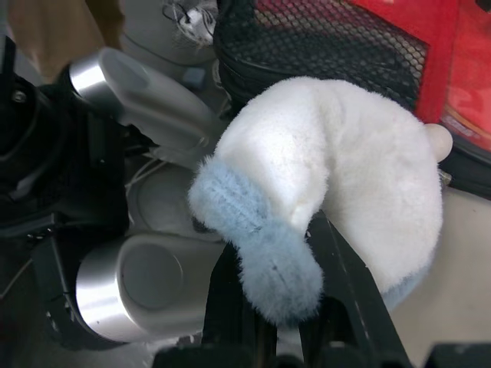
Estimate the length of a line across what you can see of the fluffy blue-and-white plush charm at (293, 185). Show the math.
Real span ~ 7.7 cm
Edge pixels: (222, 136), (423, 274)
Span in the image = sqrt((423 - 222)**2 + (274 - 136)**2) = 244 px
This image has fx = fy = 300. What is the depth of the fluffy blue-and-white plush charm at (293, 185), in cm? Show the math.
Distance = focal length * real span / span in the image = 300 * 7.7 / 244 = 9.5 cm
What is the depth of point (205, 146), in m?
0.465
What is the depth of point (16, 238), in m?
0.213
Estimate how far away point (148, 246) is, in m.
0.265
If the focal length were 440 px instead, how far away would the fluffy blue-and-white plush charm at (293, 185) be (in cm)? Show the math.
Distance = focal length * real span / span in the image = 440 * 7.7 / 244 = 13.9 cm
